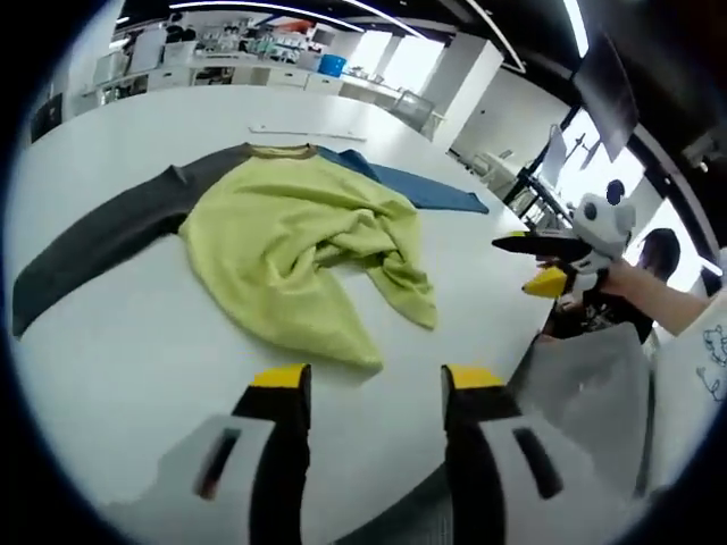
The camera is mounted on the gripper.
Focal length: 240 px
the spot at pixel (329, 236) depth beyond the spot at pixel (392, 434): 3.4 inches.
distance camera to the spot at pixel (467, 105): 141.2 inches.
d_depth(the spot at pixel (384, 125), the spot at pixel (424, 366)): 22.6 inches.
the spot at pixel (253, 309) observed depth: 6.6 inches.
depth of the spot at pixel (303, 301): 6.5 inches.
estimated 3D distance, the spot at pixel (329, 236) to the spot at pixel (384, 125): 28.8 inches.
